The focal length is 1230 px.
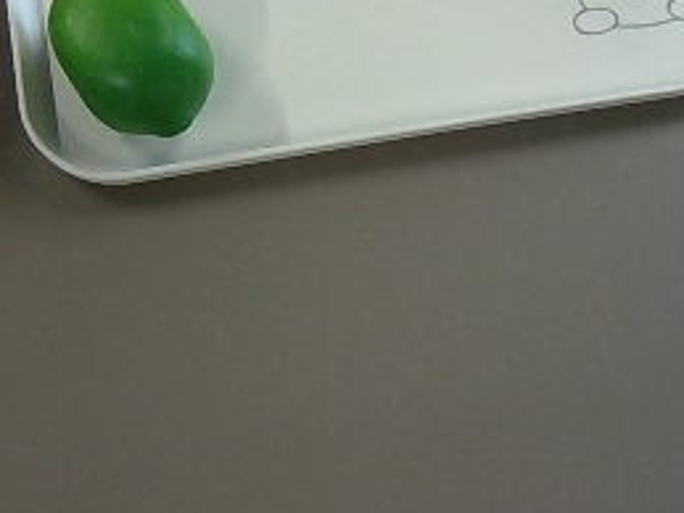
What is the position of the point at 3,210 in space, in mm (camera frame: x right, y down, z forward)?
(-118, -17, 439)

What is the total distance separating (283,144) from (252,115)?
16mm

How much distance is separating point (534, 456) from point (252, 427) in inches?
3.84

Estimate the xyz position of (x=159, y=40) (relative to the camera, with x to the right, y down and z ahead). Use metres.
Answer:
(-0.061, -0.073, 0.414)

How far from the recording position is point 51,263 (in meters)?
0.434

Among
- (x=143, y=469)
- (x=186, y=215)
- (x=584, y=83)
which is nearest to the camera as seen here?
(x=143, y=469)

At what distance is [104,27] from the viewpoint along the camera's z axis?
414 millimetres

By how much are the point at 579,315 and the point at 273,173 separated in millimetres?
123

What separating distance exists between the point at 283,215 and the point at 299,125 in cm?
3.5

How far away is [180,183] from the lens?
44.8 cm

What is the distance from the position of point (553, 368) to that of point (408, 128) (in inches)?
4.04

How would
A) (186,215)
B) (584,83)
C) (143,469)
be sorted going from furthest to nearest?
(584,83)
(186,215)
(143,469)

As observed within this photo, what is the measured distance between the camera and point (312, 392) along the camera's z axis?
0.428m

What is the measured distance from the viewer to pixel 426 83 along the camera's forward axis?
18.39 inches

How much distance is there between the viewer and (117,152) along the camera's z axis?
44.6cm

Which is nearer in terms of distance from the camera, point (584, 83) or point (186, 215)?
point (186, 215)

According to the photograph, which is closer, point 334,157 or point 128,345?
point 128,345

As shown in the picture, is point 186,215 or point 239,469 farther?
point 186,215

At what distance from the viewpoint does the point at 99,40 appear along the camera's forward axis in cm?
41.4

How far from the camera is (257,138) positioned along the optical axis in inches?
17.83

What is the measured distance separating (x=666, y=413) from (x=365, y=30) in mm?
182

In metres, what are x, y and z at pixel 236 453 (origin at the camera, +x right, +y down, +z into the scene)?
(-0.035, 0.065, 0.419)

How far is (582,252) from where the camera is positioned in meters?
0.453
